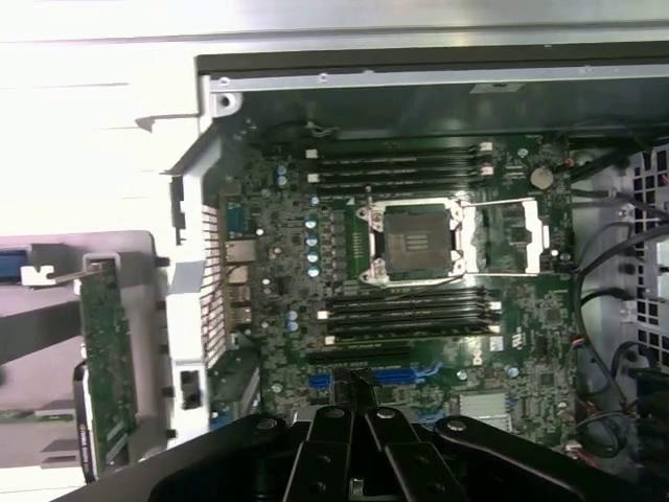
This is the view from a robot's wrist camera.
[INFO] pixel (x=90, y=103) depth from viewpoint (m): 0.37
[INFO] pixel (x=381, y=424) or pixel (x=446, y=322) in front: pixel (x=381, y=424)
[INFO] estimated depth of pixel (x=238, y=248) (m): 0.33
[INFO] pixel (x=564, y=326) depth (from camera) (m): 0.37
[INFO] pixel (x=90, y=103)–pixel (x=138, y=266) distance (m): 0.15
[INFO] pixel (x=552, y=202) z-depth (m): 0.36
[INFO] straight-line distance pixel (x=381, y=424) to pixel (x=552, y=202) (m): 0.33
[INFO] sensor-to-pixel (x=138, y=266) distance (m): 0.36
